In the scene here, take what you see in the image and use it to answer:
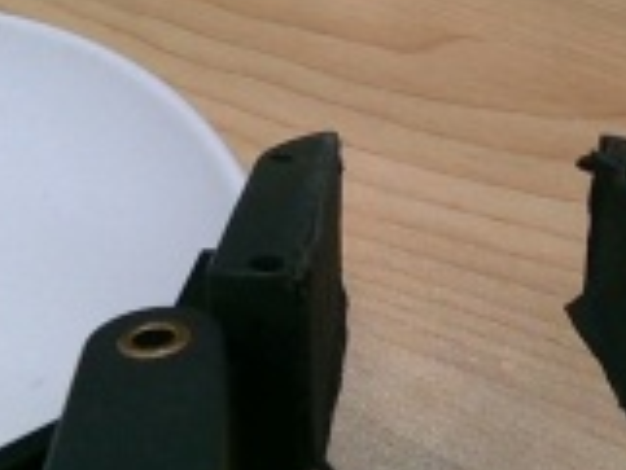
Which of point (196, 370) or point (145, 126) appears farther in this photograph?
point (145, 126)

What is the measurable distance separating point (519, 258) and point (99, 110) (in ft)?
0.28

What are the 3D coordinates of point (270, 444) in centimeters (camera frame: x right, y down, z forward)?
(-0.4, 2.0, 8.1)

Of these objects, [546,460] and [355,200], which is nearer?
[546,460]

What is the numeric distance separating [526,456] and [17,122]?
0.12m

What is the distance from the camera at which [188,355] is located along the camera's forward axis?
72mm

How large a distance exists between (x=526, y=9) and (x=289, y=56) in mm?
61

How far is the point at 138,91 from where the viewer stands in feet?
0.52

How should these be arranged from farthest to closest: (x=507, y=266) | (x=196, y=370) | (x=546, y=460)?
1. (x=507, y=266)
2. (x=546, y=460)
3. (x=196, y=370)

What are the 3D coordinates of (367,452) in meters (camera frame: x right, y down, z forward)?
(0.009, 0.033, 0.132)

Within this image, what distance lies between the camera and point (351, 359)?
14.3cm

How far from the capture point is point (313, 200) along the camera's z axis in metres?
0.09

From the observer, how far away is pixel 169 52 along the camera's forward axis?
0.673 feet

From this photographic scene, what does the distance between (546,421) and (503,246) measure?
3.7cm

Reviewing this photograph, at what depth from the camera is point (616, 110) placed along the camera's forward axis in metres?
0.18

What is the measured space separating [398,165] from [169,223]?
0.05m

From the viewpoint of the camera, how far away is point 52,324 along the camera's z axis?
15.1 centimetres

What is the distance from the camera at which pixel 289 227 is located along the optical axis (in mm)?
83

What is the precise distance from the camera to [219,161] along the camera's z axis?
0.469 ft

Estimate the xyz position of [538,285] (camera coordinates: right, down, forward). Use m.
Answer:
(0.041, 0.009, 0.149)

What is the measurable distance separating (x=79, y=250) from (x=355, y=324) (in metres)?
0.05

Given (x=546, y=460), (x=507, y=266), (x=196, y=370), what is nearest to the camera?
(x=196, y=370)

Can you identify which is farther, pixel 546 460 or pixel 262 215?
pixel 546 460
